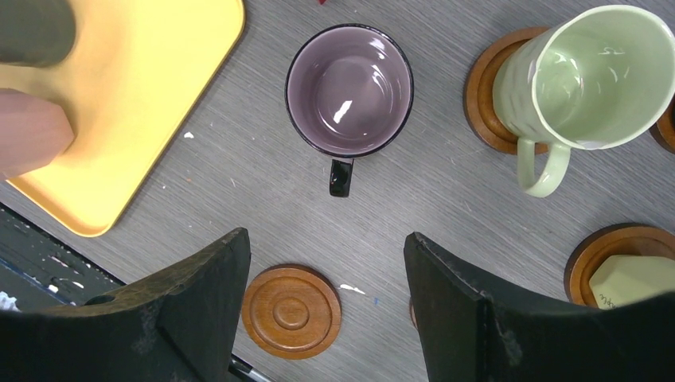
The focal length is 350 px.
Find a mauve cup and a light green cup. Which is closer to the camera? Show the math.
Mauve cup: pixel (349, 89), depth ≈ 31.3 cm
Light green cup: pixel (589, 76), depth ≈ 28.1 cm
Compare the depths: 28.1 < 31.3
Answer: light green cup
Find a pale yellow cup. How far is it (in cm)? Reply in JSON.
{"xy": [633, 278], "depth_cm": 27.9}
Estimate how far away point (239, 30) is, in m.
0.315
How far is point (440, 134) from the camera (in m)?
0.326
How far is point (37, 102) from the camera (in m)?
0.318
